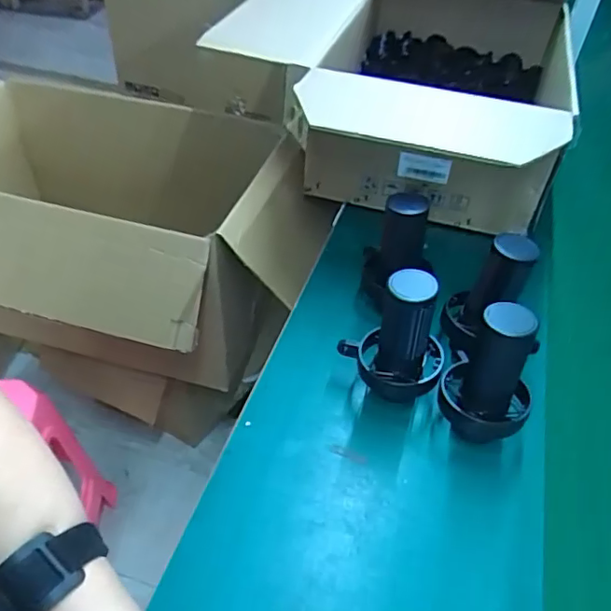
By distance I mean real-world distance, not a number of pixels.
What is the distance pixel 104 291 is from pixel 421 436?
1.817 ft

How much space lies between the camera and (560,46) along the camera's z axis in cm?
121.8

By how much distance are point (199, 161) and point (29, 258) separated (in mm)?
597

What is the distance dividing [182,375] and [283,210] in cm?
38.5

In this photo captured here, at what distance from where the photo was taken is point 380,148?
3.072ft

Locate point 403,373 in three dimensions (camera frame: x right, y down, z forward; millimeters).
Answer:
(114, 81, 653)

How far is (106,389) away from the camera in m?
1.237

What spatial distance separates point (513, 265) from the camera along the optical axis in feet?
2.145

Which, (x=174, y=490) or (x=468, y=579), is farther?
(x=174, y=490)

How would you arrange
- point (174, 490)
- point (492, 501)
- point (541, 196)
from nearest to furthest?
point (492, 501)
point (541, 196)
point (174, 490)

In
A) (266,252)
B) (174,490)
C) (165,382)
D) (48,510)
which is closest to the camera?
(48,510)

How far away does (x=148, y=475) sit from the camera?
1.429 m

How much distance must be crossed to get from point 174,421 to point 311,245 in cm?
66.2

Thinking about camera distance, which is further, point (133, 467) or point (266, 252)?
point (133, 467)

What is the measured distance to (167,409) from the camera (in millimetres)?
1412

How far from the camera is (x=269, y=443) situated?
2.060 feet

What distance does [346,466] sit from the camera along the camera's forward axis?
0.616 metres

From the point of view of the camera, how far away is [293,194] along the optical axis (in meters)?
1.031

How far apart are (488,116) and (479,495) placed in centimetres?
58.8

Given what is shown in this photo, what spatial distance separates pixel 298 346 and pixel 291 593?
0.347 m

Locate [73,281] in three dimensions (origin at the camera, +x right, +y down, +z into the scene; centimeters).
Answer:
(-37.9, -3.8, 90.3)

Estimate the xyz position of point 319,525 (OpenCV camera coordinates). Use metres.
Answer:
(0.014, 0.227, 0.559)
